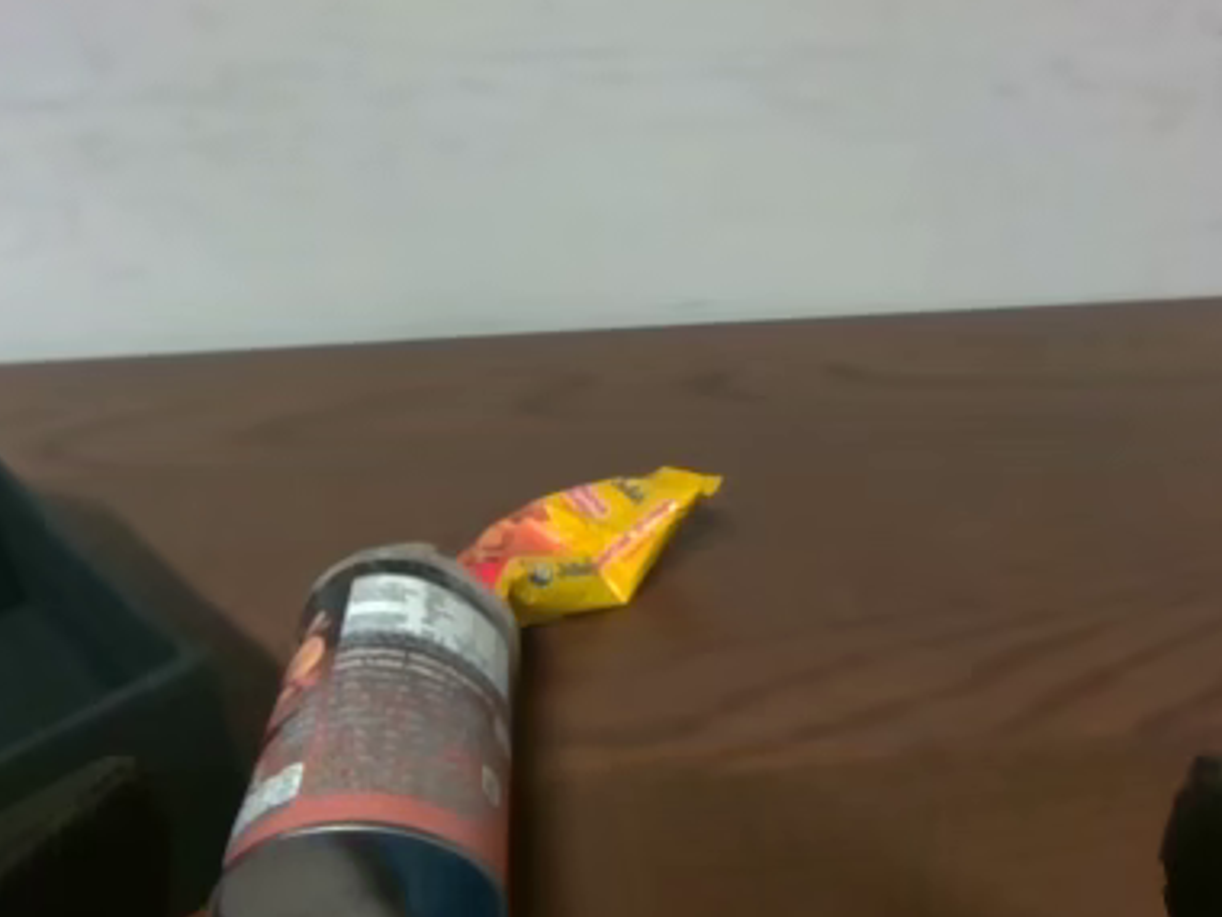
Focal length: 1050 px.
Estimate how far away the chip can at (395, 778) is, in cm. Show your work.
True size ≈ 5.9 cm
Edge pixels: (257, 774), (511, 783)
Apparent size = √((511 - 257)² + (783 - 774)²) = 254 px
Distance from the camera = focal length · true size / apparent size = 1050 · 5.9 / 254 = 24.4 cm
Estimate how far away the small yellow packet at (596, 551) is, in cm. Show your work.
True size ≈ 4.7 cm
Edge pixels: (583, 488), (609, 607)
Apparent size = √((609 - 583)² + (607 - 488)²) = 122 px
Distance from the camera = focal length · true size / apparent size = 1050 · 4.7 / 122 = 40.5 cm
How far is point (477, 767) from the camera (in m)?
0.253
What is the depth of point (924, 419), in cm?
51.1
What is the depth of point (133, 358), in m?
0.589
